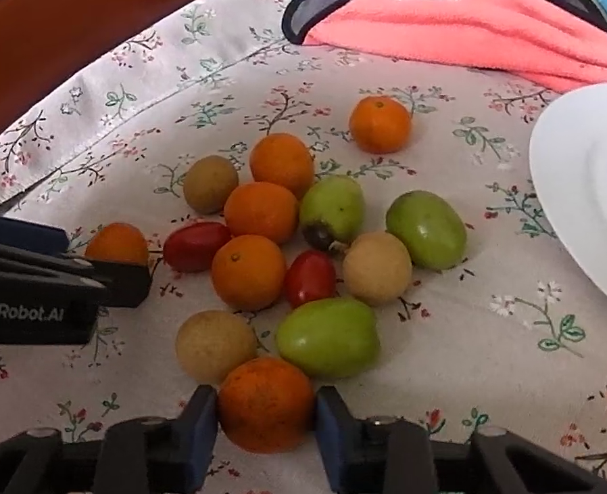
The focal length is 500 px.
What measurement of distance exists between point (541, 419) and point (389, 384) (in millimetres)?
57

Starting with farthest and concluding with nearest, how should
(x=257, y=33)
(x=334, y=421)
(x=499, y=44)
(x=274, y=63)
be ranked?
(x=257, y=33) → (x=274, y=63) → (x=499, y=44) → (x=334, y=421)

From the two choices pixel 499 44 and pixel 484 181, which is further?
pixel 499 44

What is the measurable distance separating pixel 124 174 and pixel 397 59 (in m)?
0.206

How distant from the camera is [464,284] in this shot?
7.76 inches

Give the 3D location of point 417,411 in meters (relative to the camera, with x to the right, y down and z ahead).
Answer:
(0.040, 0.056, 0.164)

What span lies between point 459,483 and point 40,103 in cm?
34.8

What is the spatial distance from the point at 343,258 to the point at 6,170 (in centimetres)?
24.2

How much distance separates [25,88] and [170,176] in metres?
0.157

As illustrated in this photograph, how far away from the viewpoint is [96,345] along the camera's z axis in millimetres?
205

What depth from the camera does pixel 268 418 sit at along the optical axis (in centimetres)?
13.3

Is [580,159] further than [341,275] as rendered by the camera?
Yes

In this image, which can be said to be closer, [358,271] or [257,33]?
[358,271]

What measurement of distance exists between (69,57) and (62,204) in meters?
0.133

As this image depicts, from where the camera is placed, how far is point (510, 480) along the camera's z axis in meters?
0.069

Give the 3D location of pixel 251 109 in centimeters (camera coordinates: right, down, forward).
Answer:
(-3.2, -8.8, 31.1)

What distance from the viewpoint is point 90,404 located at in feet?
0.606

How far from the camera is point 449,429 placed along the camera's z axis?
0.517ft

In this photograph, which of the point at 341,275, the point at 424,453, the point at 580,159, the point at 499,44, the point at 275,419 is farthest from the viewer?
the point at 499,44

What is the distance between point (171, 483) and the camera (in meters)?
0.088

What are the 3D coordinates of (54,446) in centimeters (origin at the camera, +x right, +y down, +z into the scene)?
(-4.4, 3.6, 7.7)

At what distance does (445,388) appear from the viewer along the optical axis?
0.168 metres

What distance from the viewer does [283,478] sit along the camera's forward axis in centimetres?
15.6
